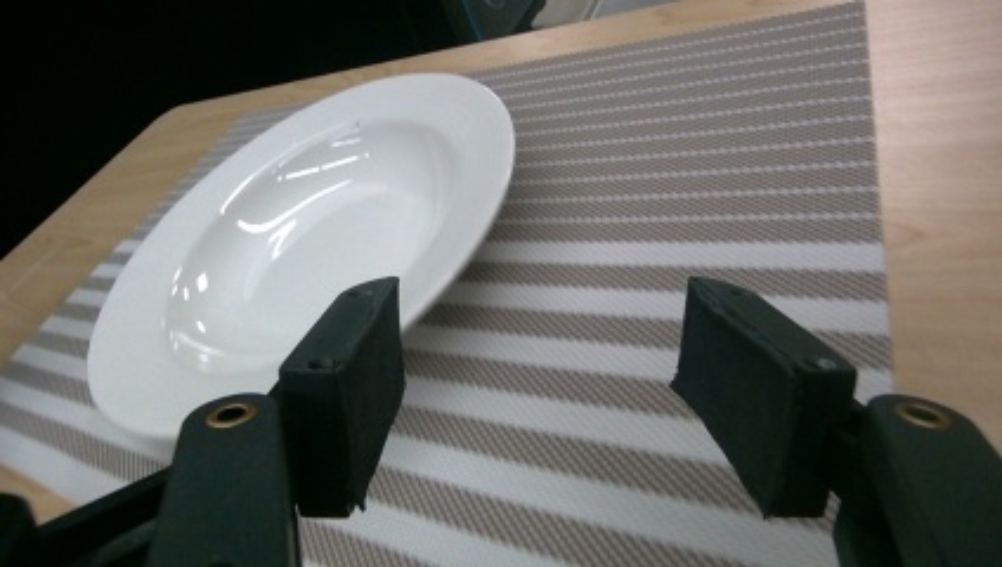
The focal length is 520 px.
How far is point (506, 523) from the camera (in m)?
0.148
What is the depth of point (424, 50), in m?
1.422
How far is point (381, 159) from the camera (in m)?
0.277
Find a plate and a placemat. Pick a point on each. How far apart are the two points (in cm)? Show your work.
Plate: pixel (353, 199), depth ≈ 28.0 cm
Placemat: pixel (698, 159), depth ≈ 21.2 cm
Gap in the image plane ≈ 16.2 cm
Depth gap = 28.0 - 21.2 = 6.8 cm
Straight-line distance = sqrt(gap in the image plane^2 + depth gap^2) = sqrt(16.2^2 + 6.8^2) = 17.6 cm
